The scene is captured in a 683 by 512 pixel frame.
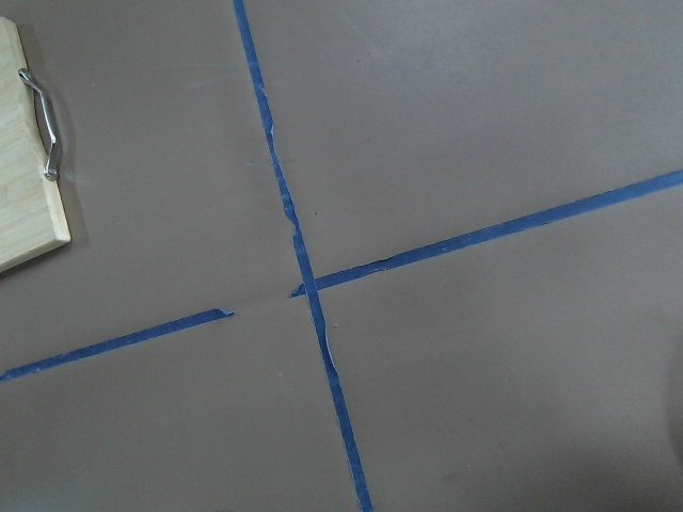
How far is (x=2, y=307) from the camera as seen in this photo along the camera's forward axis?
0.498 m

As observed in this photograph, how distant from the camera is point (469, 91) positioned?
385 mm

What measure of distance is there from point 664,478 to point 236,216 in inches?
14.97

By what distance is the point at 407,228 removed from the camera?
393 millimetres

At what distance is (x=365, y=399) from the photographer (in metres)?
0.397

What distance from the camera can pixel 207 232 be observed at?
0.440 metres

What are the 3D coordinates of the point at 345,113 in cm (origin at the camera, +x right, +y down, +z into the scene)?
(0.2, -11.7, 41.0)

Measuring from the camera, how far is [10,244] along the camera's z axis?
0.477 meters

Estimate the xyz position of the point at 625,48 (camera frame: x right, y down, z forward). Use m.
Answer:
(0.205, -0.149, 0.356)

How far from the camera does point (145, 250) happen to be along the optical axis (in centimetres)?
45.6

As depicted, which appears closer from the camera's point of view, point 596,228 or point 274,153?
point 596,228

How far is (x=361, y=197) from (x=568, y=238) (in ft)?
0.525

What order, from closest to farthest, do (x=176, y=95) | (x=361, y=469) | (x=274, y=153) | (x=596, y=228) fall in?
(x=596, y=228) < (x=361, y=469) < (x=274, y=153) < (x=176, y=95)

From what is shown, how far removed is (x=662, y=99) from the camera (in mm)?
349

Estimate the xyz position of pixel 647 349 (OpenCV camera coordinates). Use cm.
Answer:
(21.4, 6.7, 34.7)

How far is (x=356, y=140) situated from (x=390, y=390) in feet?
0.673

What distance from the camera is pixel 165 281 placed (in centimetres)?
44.9

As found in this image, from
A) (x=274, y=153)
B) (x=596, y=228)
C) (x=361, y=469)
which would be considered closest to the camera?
(x=596, y=228)

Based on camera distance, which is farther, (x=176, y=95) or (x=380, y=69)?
(x=176, y=95)

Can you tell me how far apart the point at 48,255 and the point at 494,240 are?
42.0cm

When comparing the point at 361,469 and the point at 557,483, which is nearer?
the point at 557,483

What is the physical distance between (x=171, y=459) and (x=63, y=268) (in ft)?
0.691

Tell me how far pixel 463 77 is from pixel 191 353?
1.073 feet
